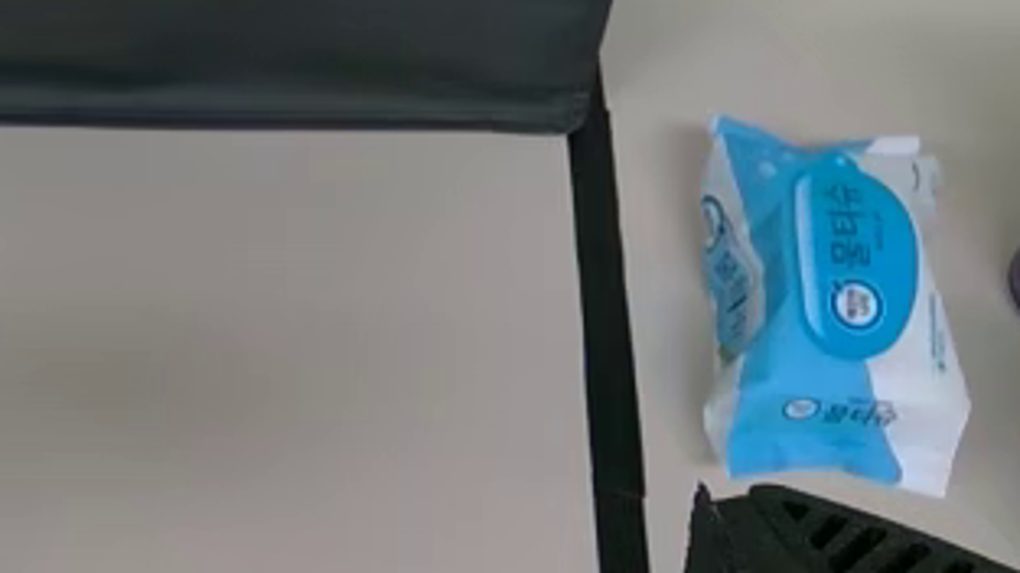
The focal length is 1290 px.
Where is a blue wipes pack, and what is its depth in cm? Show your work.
Location: (839, 363)
Edges: (833, 146), (838, 468)
Size in pixels = √((838 - 833)² + (468 - 146)²) = 322 px
Real size ≈ 11.9 cm
Distance from the camera = focal length × real size / size in pixels = 1290 × 11.9 / 322 = 47.7 cm
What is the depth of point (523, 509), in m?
0.47
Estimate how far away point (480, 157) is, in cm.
53.6
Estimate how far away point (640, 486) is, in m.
0.47
